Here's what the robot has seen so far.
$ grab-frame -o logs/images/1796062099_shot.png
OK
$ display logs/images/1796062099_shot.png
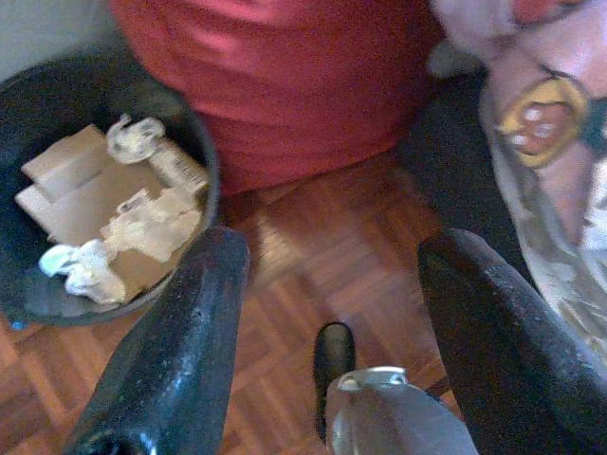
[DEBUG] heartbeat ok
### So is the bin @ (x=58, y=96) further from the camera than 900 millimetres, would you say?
No.

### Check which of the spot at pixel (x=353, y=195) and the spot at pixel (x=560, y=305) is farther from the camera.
The spot at pixel (x=353, y=195).

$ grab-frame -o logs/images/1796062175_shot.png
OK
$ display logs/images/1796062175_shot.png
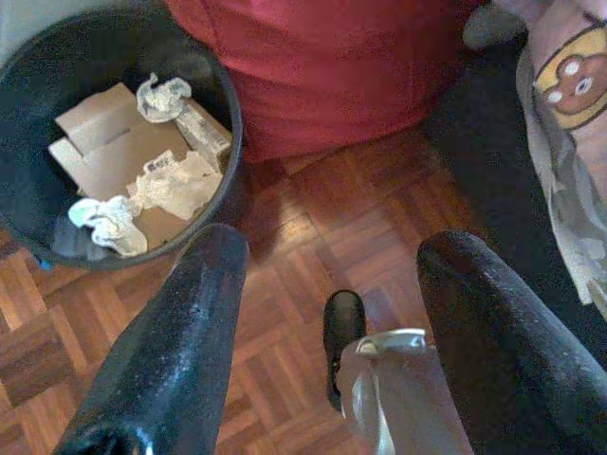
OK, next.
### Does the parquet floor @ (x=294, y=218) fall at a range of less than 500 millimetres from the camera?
No.

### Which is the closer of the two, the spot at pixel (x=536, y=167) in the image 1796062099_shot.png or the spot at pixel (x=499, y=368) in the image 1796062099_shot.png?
The spot at pixel (x=499, y=368) in the image 1796062099_shot.png.

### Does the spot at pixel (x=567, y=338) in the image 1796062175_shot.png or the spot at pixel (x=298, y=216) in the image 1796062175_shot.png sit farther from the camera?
The spot at pixel (x=298, y=216) in the image 1796062175_shot.png.

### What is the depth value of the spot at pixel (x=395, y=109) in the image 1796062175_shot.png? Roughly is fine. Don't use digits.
Six hundred five millimetres.

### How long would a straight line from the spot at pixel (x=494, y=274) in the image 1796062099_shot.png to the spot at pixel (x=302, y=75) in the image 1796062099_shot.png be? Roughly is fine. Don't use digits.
Three hundred seventy-five millimetres.

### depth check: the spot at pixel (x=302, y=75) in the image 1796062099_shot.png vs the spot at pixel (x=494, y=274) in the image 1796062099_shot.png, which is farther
The spot at pixel (x=302, y=75) in the image 1796062099_shot.png.

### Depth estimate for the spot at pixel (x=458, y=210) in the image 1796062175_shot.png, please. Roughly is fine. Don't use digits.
Six hundred sixty-seven millimetres.

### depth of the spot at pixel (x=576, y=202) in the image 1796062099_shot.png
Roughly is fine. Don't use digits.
Three hundred eight millimetres.

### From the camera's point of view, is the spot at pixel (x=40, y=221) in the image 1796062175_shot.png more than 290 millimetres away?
Yes.

